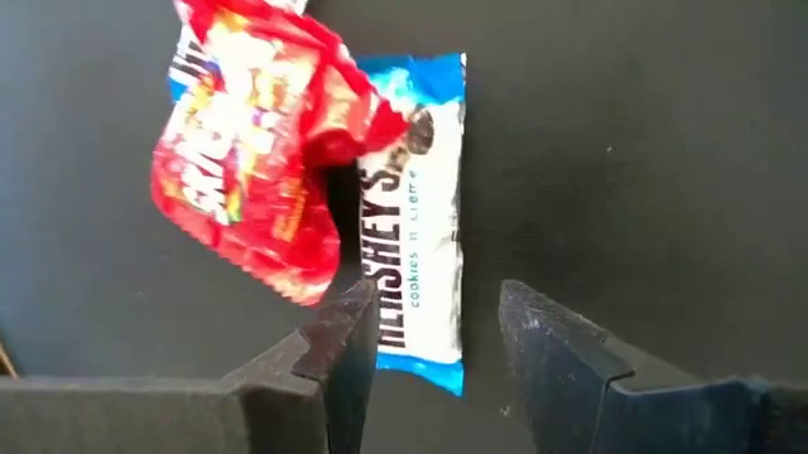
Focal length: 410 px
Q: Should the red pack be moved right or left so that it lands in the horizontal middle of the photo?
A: right
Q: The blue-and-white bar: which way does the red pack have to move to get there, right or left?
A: right
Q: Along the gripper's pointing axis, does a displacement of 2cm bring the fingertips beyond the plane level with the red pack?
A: Yes
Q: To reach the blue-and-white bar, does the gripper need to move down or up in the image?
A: up
